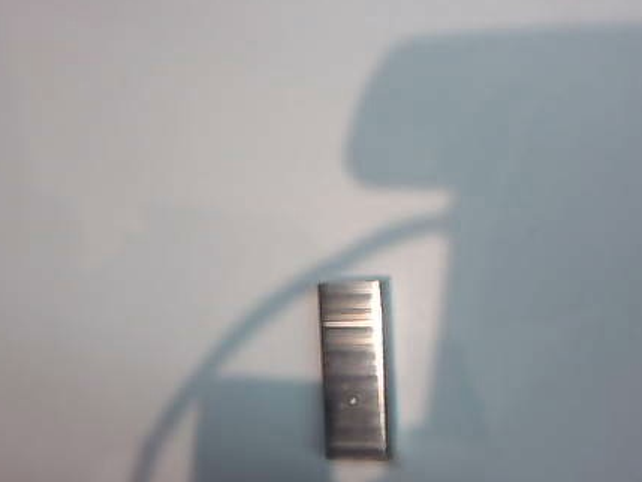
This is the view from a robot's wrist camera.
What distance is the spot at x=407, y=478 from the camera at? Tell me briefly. Roughly 13.3 cm.
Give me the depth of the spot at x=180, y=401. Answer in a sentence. The spot at x=180, y=401 sits about 14.6 cm away.
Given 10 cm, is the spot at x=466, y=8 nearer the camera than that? no
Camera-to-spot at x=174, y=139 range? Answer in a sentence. That's 14.7 cm.
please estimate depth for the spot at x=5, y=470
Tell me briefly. Around 15.7 cm.
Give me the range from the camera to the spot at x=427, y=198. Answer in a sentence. It's roughly 13.3 cm from the lens.
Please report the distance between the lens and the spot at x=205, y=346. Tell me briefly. Estimated at 14.5 cm.
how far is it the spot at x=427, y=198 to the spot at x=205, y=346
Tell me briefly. About 5.6 cm.
